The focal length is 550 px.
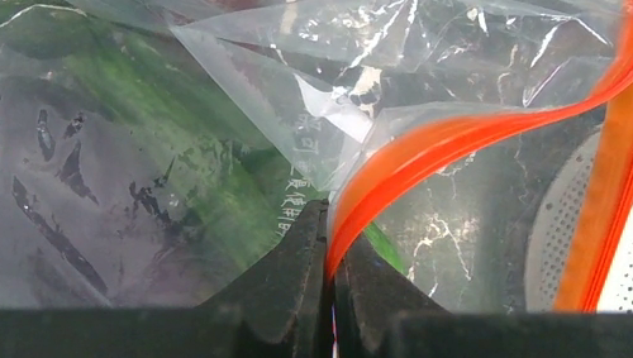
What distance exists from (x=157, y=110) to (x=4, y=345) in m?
0.236

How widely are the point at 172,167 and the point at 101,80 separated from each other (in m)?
0.052

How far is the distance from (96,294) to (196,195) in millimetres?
70

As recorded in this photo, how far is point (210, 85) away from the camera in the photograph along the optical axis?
0.838ft

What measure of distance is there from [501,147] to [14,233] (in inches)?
9.62

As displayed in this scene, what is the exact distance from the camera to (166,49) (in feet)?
0.831

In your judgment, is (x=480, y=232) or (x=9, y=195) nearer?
(x=9, y=195)

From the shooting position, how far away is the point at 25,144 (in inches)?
10.15

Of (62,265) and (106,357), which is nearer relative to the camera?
(106,357)

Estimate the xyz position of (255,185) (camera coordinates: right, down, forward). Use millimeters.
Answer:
(-30, 3, 273)

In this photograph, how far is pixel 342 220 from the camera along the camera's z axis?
0.386ft

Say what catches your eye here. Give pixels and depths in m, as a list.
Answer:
- floppy bag (63, 134): 0.259 m

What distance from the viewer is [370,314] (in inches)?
2.97

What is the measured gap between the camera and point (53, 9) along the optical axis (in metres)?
0.250

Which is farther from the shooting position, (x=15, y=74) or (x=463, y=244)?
(x=463, y=244)

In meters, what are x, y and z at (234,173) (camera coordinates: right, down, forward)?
(-0.039, -0.003, 0.269)

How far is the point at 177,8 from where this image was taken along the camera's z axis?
9.88 inches

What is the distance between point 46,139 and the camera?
0.258 metres
